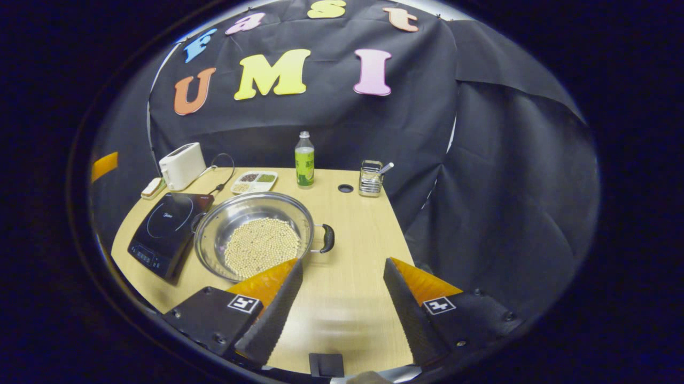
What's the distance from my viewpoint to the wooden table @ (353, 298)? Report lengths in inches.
About 11.2 inches

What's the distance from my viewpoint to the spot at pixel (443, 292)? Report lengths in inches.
About 3.2 inches

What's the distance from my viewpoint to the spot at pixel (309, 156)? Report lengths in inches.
About 21.0 inches

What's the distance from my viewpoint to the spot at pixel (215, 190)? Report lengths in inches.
About 20.7 inches

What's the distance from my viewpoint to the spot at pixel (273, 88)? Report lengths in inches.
About 24.0 inches

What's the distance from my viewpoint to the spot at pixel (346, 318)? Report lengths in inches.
About 9.7 inches

